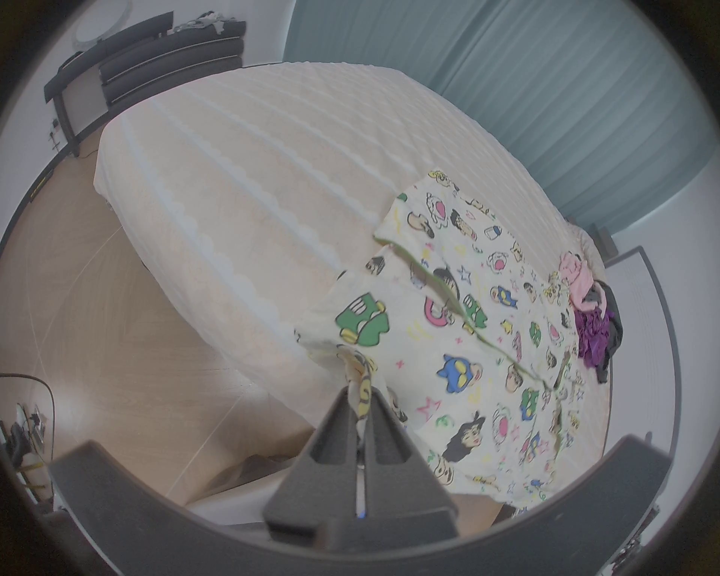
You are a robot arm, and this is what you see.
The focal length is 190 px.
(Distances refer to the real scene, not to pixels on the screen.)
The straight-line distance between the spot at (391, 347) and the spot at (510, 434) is 227 millimeters.
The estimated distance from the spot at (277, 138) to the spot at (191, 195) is 147 millimeters.
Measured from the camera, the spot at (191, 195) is 153 millimeters away.
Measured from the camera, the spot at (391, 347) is 160 millimeters away.
